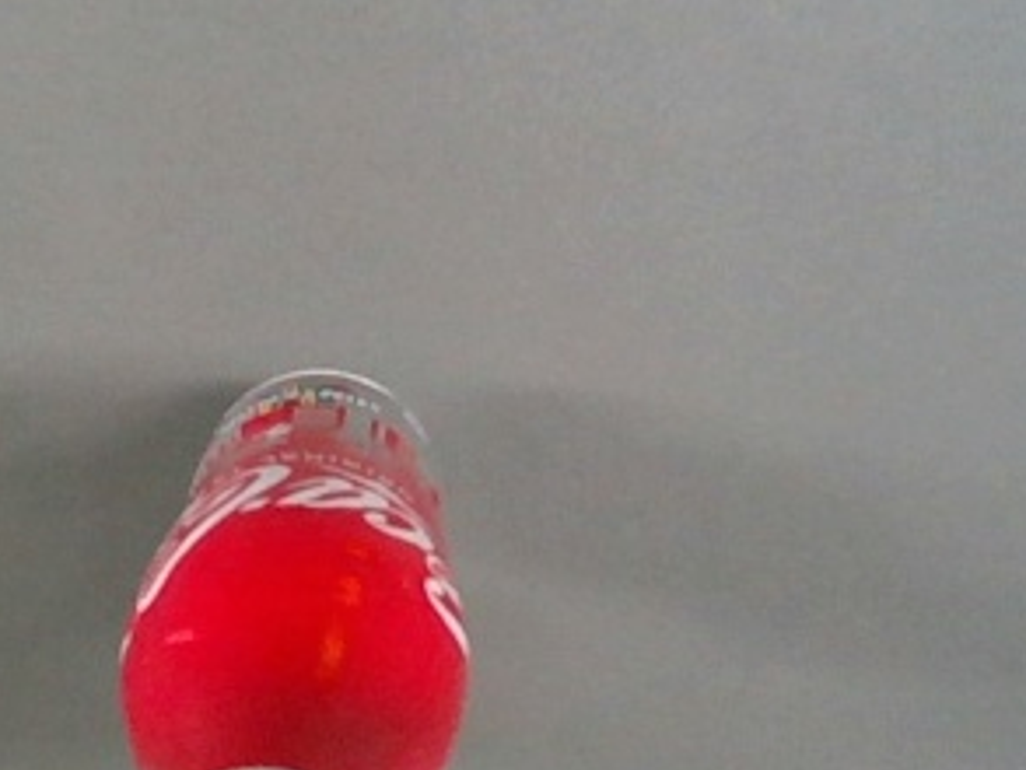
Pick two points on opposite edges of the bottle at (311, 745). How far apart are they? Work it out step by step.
True size: about 3.9 cm
Edge pixels: (133, 743), (448, 747)
Size in pixels = sqrt((448 - 133)^2 + (747 - 743)^2) = 315 px
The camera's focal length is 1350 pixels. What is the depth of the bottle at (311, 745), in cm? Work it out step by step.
Distance from the camera = focal length * true size / size in pixels = 1350 * 3.9 / 315 = 16.7 cm
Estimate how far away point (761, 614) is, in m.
0.389
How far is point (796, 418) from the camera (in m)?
0.374
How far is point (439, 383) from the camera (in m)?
0.375
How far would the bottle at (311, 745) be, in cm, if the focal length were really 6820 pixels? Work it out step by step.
Distance from the camera = focal length * true size / size in pixels = 6820 * 3.9 / 315 = 84.4 cm
